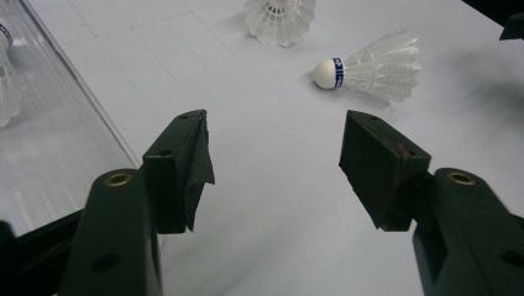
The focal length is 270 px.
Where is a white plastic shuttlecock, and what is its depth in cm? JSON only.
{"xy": [377, 72], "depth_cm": 22.2}
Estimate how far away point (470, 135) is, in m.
0.259
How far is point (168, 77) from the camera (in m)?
0.213
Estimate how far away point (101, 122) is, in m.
0.179
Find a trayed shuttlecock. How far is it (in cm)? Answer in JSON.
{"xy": [10, 88], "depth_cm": 16.7}
